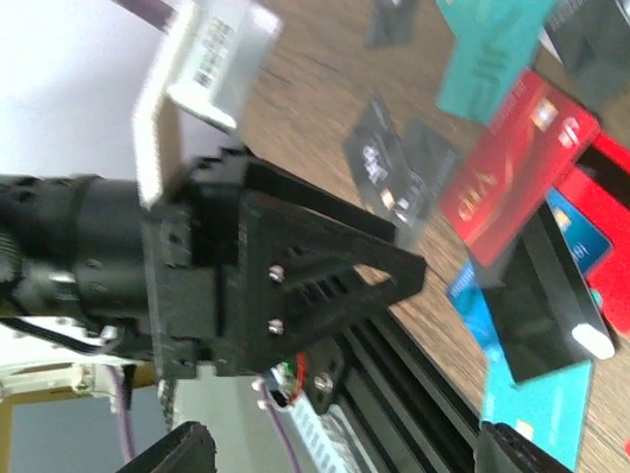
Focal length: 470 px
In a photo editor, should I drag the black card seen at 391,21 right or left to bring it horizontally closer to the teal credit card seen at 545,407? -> Right.
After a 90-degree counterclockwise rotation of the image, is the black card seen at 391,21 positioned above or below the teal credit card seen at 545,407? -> Below.
